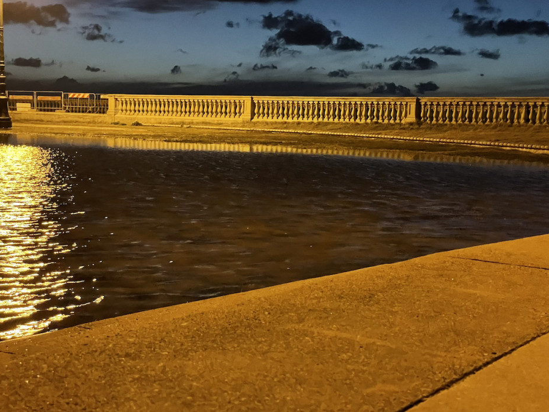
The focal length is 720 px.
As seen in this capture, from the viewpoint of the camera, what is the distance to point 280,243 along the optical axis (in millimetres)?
7391

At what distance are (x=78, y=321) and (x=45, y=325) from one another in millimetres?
216

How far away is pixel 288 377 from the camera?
3399 mm

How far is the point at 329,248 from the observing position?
720cm

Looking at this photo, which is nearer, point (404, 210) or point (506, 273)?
point (506, 273)

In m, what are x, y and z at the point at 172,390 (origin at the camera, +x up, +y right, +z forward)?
(-0.83, -0.46, 3.22)

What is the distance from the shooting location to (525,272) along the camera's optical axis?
5.76 m

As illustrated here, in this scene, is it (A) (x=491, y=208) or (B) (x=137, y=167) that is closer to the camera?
(A) (x=491, y=208)

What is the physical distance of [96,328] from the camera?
4218 millimetres

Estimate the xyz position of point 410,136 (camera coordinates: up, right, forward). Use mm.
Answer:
(2872, 5597, 29627)

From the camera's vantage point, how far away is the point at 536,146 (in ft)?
77.1

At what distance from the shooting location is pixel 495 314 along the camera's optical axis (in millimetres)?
4555

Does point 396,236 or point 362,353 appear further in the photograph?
point 396,236

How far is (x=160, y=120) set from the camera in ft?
135

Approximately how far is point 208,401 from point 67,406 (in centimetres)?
60

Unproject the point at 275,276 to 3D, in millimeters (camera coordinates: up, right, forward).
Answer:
(-594, 10, 6016)

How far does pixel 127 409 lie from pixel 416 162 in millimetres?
16278

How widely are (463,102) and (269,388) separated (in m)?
28.9

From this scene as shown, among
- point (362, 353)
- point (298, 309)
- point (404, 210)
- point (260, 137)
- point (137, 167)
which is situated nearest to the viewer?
point (362, 353)

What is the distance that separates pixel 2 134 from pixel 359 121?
15869 millimetres

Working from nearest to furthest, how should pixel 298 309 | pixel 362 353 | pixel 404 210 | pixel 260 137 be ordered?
pixel 362 353, pixel 298 309, pixel 404 210, pixel 260 137

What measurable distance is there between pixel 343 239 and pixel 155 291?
2.80m

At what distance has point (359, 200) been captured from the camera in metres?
10.8
